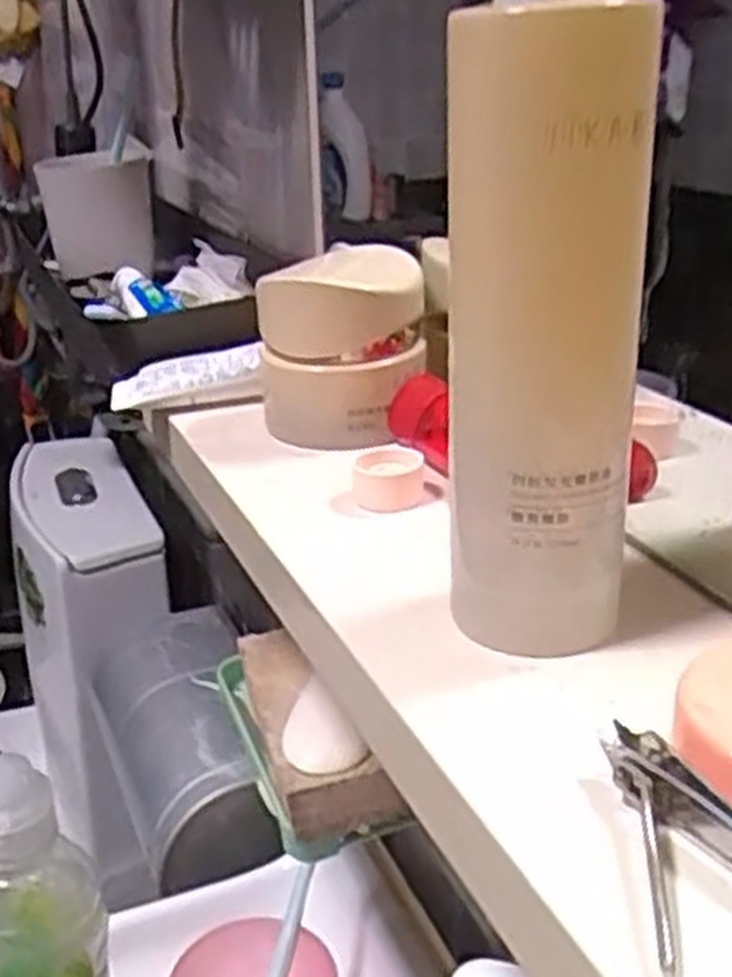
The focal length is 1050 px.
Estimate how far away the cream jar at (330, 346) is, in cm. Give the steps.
Endpoints: (341, 244), (341, 450)
True size ≈ 7.8 cm
Size in pixels = 450 - 244 = 206 px
Depth = focal length · true size / size in pixels = 1050 · 7.8 / 206 = 39.8 cm
